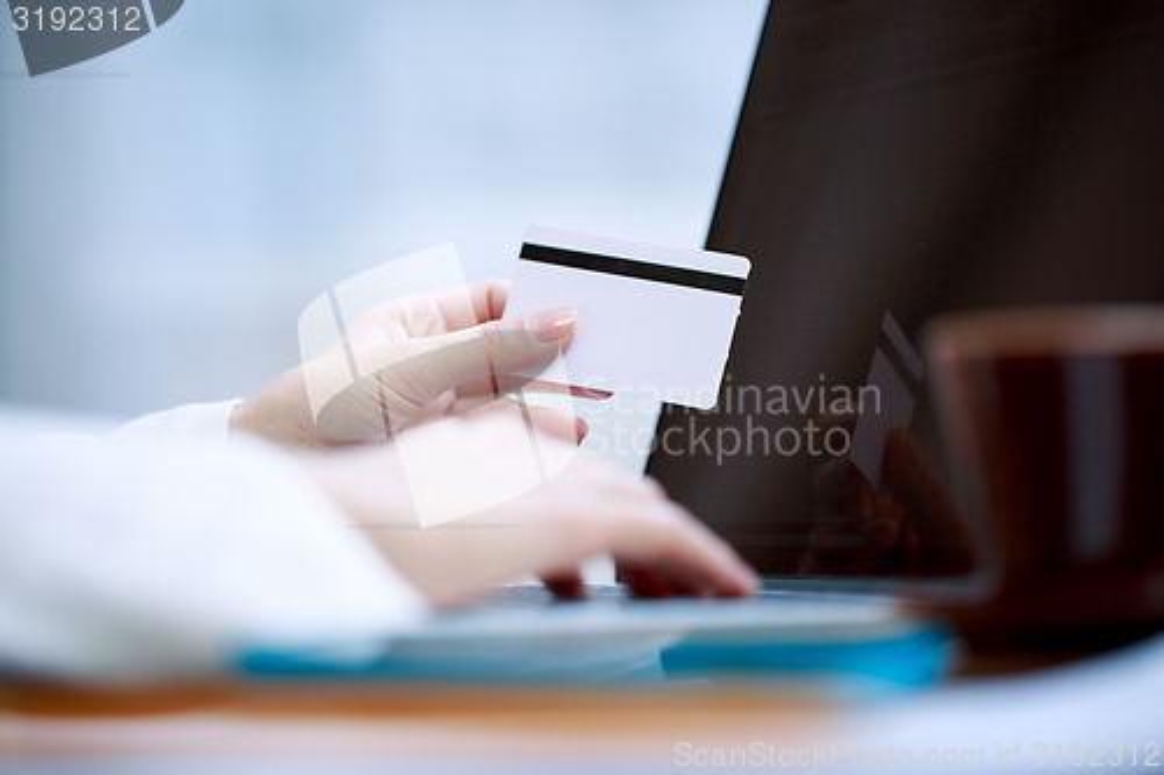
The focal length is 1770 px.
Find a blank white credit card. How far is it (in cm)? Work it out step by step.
Location: (634, 313)
Edges: (517, 268), (729, 347)
Size in pixels = √((729 - 517)² + (347 - 268)²) = 226 px
Physical size ≈ 8.3 cm
Distance = focal length · physical size / size in pixels = 1770 · 8.3 / 226 = 65.0 cm
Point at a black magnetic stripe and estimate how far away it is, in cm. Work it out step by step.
Location: (634, 268)
Edges: (522, 250), (741, 287)
Size in pixels = √((741 - 522)² + (287 - 250)²) = 222 px
Physical size ≈ 8.2 cm
Distance = focal length · physical size / size in pixels = 1770 · 8.2 / 222 = 65.4 cm
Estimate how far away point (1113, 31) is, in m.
0.589
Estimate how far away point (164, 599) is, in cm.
38.4
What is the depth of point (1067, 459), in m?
0.397
